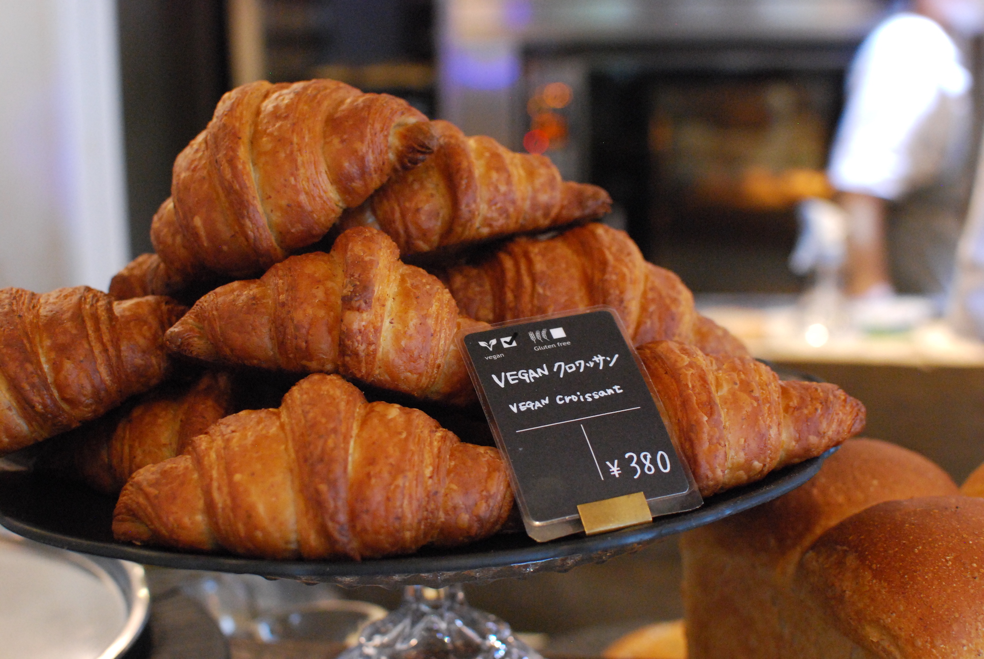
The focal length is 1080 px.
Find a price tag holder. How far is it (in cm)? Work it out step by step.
Pixel: (575, 423)
Endpoints: (508, 323), (642, 521)
Span in the image = √((642 - 508)² + (521 - 323)²) = 239 px
Physical span ≈ 8.9 cm
Depth = focal length × physical span / span in the image = 1080 × 8.9 / 239 = 40.2 cm
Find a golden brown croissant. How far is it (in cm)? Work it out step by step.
Pixel: (320, 483)
Endpoints: (122, 492), (503, 474)
Span in the image = √((503 - 122)² + (492 - 474)²) = 381 px
Physical span ≈ 13.3 cm
Depth = focal length × physical span / span in the image = 1080 × 13.3 / 381 = 37.7 cm
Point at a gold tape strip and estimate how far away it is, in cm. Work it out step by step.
Pixel: (614, 514)
Endpoints: (580, 519), (648, 507)
Span in the image = √((648 - 580)² + (519 - 507)²) = 69 px
Physical span ≈ 2.5 cm
Depth = focal length × physical span / span in the image = 1080 × 2.5 / 69 = 39.1 cm
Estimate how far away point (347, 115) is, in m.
0.444
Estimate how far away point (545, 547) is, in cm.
36.6
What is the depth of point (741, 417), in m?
0.419
